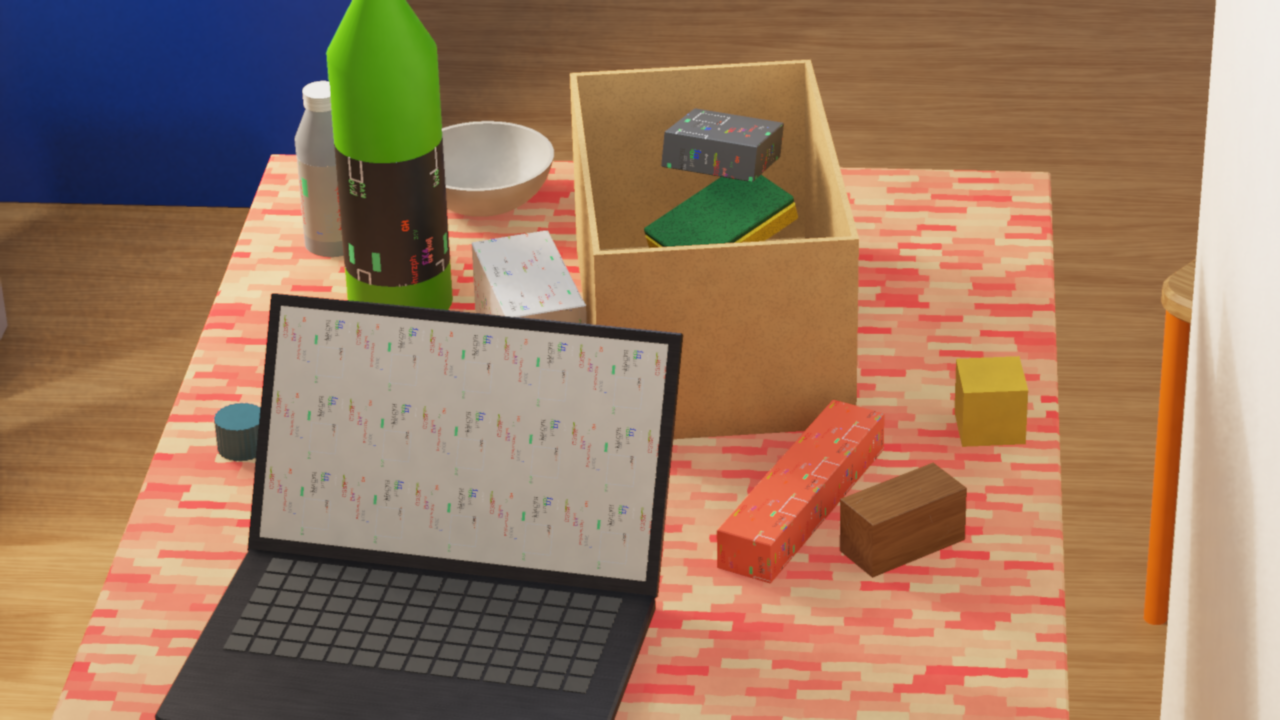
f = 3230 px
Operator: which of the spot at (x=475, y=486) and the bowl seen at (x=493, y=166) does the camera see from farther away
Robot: bowl seen at (x=493, y=166)
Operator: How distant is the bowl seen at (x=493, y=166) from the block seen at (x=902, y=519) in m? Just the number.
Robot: 0.68
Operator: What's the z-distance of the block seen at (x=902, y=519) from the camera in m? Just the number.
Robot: 2.34
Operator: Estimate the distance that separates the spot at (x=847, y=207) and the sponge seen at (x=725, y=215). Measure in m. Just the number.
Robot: 0.15
